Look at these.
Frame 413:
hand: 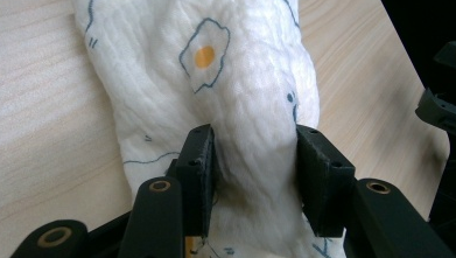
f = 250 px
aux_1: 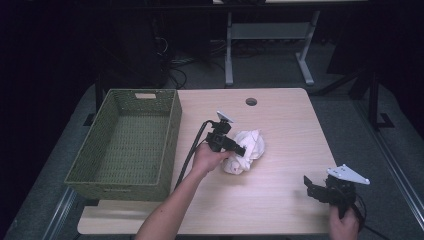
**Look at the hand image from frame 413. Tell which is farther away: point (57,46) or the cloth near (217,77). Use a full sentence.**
Of point (57,46) and the cloth near (217,77), the one farther from the camera is point (57,46).

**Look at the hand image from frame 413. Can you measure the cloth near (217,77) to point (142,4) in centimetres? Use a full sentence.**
The segment joining the cloth near (217,77) and point (142,4) has a length of 6 cm.

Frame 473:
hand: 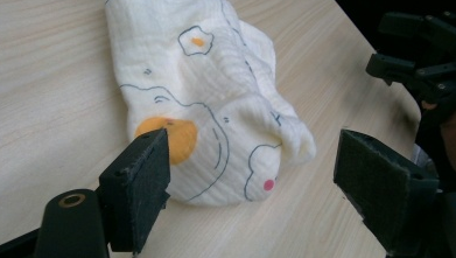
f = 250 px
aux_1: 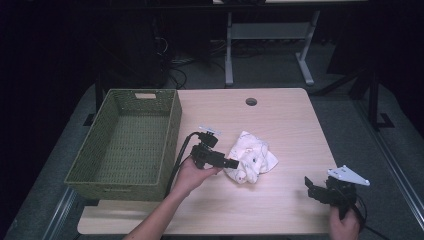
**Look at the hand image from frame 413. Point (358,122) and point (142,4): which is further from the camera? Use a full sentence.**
Out of point (358,122) and point (142,4), the one further from the camera is point (358,122).

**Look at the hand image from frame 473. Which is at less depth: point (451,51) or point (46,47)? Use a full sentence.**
Point (451,51) and point (46,47) differ in depth, and the closer of them is point (46,47).

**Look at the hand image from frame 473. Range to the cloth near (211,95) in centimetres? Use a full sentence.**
Relative to the camera, the cloth near (211,95) sits at a depth of 16 cm.

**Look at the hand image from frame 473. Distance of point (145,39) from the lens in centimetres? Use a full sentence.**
Point (145,39) lies at roughly 15 cm from the camera.

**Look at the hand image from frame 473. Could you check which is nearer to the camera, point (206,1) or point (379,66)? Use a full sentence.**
The nearer to the camera, of point (206,1) and point (379,66), is point (206,1).

